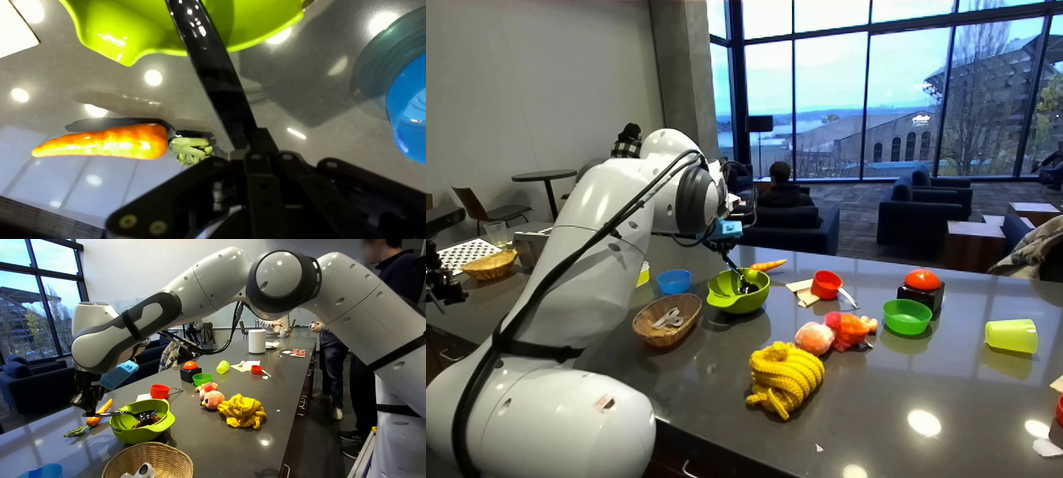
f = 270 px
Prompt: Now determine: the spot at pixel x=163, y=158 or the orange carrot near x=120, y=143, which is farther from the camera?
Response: the spot at pixel x=163, y=158

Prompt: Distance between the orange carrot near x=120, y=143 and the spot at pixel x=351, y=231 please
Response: 24.7 cm

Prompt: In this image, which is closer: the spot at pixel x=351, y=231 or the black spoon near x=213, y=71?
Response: the spot at pixel x=351, y=231

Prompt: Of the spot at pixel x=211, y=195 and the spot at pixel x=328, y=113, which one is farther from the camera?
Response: the spot at pixel x=328, y=113

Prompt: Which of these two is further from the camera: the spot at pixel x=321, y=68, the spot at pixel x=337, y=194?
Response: the spot at pixel x=321, y=68

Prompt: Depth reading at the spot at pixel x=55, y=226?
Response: 242.4 cm

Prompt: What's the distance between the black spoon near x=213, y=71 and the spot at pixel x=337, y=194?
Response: 8.4 cm

